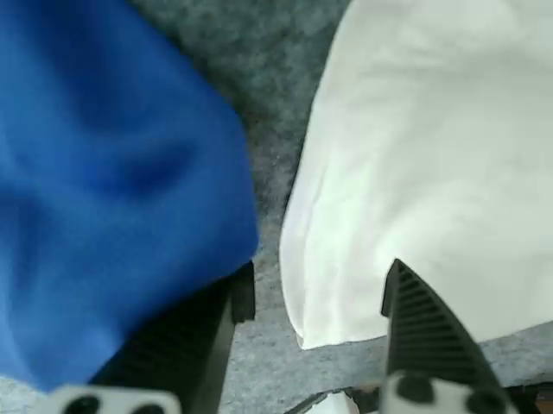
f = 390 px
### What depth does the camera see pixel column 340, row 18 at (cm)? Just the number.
8.9

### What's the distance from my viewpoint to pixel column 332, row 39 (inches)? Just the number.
3.6

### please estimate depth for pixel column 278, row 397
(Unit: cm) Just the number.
22.3

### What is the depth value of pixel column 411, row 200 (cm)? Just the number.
13.5

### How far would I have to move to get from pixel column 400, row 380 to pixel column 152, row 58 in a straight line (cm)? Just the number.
8.0

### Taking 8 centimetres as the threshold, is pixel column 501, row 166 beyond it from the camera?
Yes

